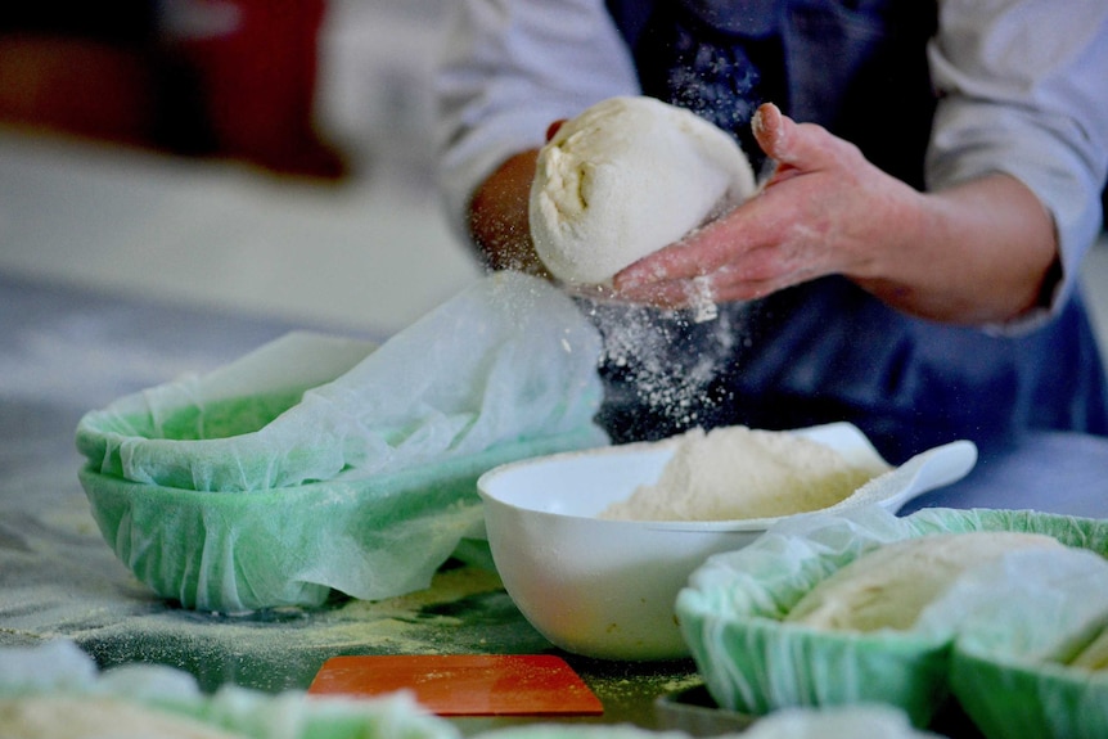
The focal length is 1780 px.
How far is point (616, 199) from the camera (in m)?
0.925
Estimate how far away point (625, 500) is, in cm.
93.0
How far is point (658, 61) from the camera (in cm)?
102.4
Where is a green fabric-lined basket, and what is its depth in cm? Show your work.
Location: (339, 450)
Opposite edges: (104, 535), (598, 354)
Size in pixels = sqrt((598 - 104)**2 + (535 - 354)**2) = 526 px
True size ~ 27.9 cm
Depth = focal length * true size / size in pixels = 1780 * 27.9 / 526 = 94.4 cm
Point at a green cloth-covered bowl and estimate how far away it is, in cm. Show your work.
Location: (300, 534)
Opposite edges: (118, 553), (597, 441)
Size in pixels = sqrt((597 - 118)**2 + (553 - 441)**2) = 492 px
True size ~ 25.4 cm
Depth = focal length * true size / size in pixels = 1780 * 25.4 / 492 = 91.9 cm
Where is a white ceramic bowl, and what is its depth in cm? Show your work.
Location: (639, 558)
Opposite edges: (500, 569), (974, 462)
Size in pixels = sqrt((974 - 500)**2 + (569 - 462)**2) = 486 px
True size ~ 22.8 cm
Depth = focal length * true size / size in pixels = 1780 * 22.8 / 486 = 83.5 cm
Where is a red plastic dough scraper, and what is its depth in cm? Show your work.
Location: (465, 683)
Opposite edges: (316, 675), (599, 701)
Size in pixels = sqrt((599 - 316)**2 + (701 - 675)**2) = 284 px
True size ~ 13.0 cm
Depth = focal length * true size / size in pixels = 1780 * 13.0 / 284 = 81.5 cm
